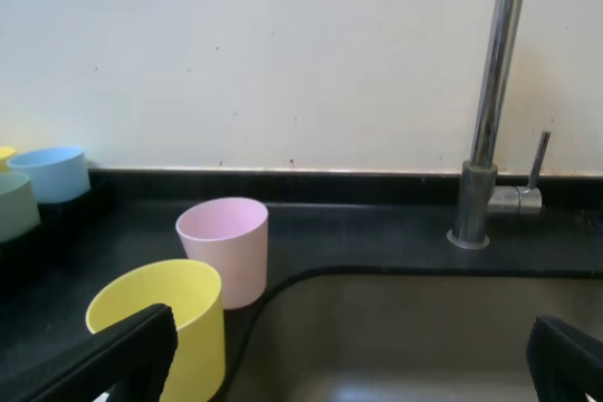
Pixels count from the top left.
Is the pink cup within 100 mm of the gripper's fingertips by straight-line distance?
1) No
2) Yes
1)
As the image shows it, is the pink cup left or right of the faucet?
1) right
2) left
2)
